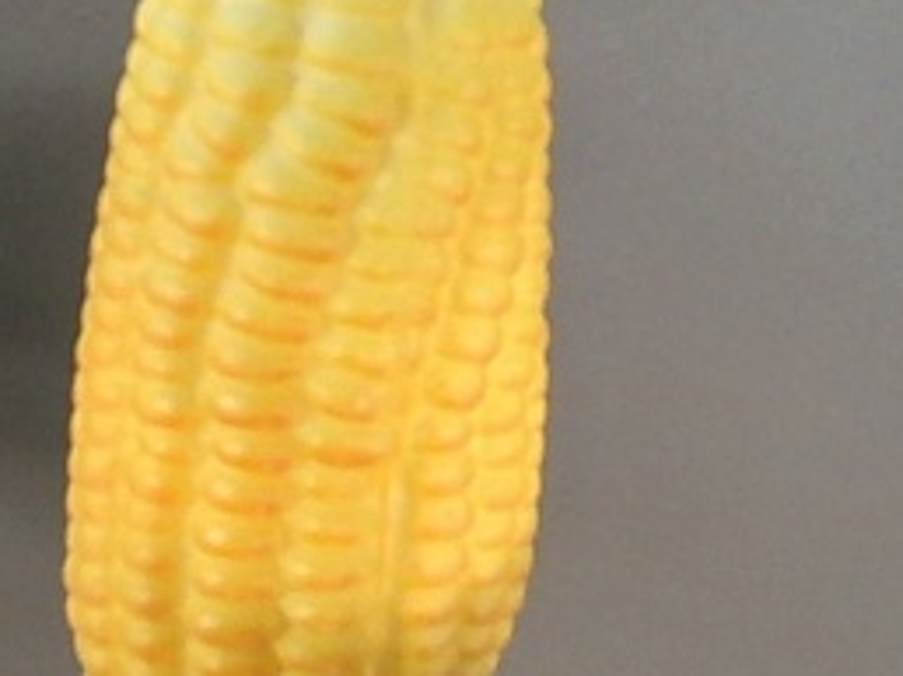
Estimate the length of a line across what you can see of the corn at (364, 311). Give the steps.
Actual size: about 4.2 cm
Edges: (86, 302), (545, 318)
Size in the image = sqrt((545 - 86)^2 + (318 - 302)^2) = 459 px
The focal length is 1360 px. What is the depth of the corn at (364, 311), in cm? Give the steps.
Distance from the camera = focal length * actual size / size in the image = 1360 * 4.2 / 459 = 12.4 cm
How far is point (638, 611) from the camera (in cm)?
42.1
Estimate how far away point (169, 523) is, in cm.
12.0
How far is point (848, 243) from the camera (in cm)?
36.1
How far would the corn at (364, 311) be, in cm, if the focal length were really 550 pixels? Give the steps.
Distance from the camera = focal length * actual size / size in the image = 550 * 4.2 / 459 = 5.0 cm
